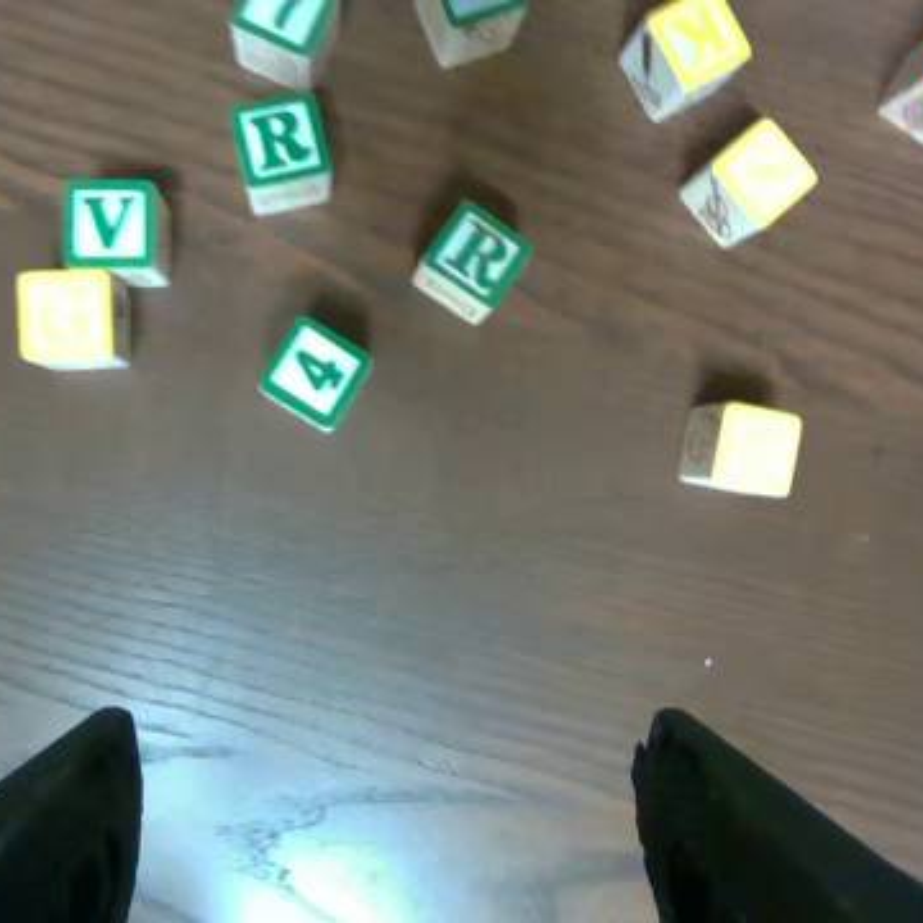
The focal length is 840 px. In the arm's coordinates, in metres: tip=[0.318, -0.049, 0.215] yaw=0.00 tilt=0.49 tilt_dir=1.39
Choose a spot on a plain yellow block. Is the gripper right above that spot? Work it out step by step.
Plain yellow block: pixel (744, 437)
Going straight down, the gripper lands at: (322, 566)
Offset right in the picture ≈ 0.150 m
Offset up in the picture ≈ 0.050 m
Picture right, in the arm's axes = (cos(yaw), sin(yaw)) = (cos(0.00), sin(0.00)) = (1.000, 0.000)
Picture up, in the arm's axes = (-sin(yaw), cos(yaw)) = (0.000, 1.000)
Move = offset right × picture right + offset up × picture up = 0.150 × (1.000, 0.000) + 0.050 × (0.000, 1.000) = (0.150, 0.050) m
New position = tip + move = (0.318, -0.049) + (0.150, 0.050) = (0.468, 0.001) m
Length of the move = √(0.150² + 0.050²) = 0.158 m
Lined up (within 0.02 m)? 0.158 ≥ 0.02, so no
